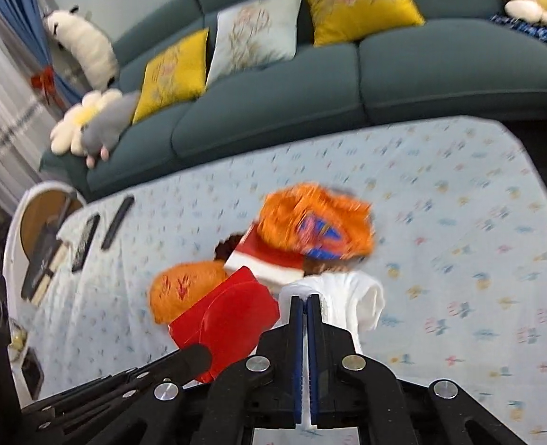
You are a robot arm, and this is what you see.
The range from the camera to the crumpled white tissue located at [352, 299] is 5.8 in.
The distance separating pixel [106, 225] and the crumpled white tissue located at [352, 299] is roughly 27.6 in.
In this image, the depth of pixel [344, 189] is roughly 15.8 in.
The distance from the camera to pixel [121, 51] is 58.3 in.
Looking through the camera, pixel [507, 72] is about 21.5 in away.
